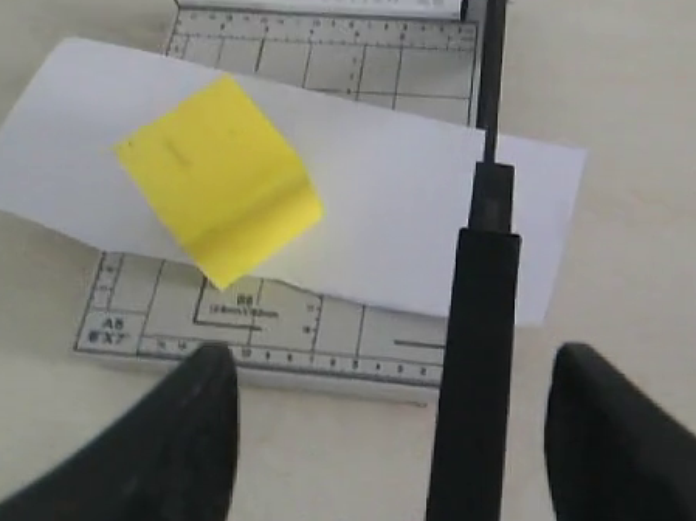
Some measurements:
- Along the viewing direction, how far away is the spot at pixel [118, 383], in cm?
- 40.8 cm or so.
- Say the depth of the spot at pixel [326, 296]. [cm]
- The depth is 36.9 cm.
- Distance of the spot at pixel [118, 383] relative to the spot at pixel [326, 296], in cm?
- Close to 12.1 cm.
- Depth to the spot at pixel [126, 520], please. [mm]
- I'd estimate 77 mm.
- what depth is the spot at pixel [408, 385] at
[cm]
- Somewhere near 35.0 cm.
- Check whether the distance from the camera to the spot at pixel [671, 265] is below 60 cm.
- Yes
